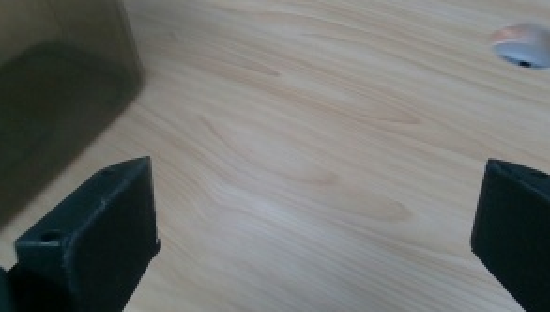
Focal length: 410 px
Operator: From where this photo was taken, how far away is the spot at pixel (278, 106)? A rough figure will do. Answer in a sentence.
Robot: From the look of it, the spot at pixel (278, 106) is 26 centimetres from the camera.
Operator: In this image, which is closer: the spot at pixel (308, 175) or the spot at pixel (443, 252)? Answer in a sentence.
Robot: In the depth comparison of the spot at pixel (308, 175) and the spot at pixel (443, 252), the closer one is the spot at pixel (443, 252).
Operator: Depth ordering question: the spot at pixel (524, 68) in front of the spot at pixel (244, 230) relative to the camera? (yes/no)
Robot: No
